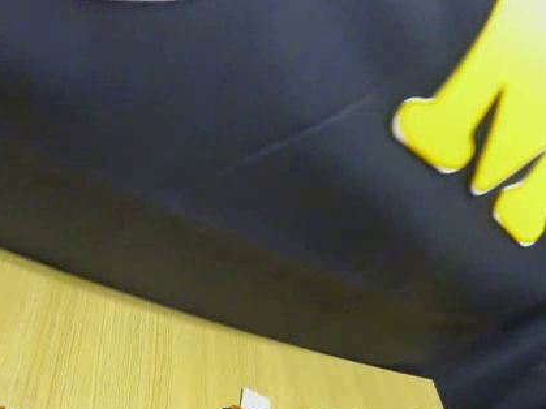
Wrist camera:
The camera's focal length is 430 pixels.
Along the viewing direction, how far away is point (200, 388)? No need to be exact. The image puts point (200, 388) at a depth of 45 cm.
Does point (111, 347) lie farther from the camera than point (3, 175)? Yes
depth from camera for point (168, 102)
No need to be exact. In this image, the depth of point (168, 102) is roughly 33 cm.
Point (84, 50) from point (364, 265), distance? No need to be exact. The real-world distance between point (84, 50) and point (364, 265) is approximately 40 cm.
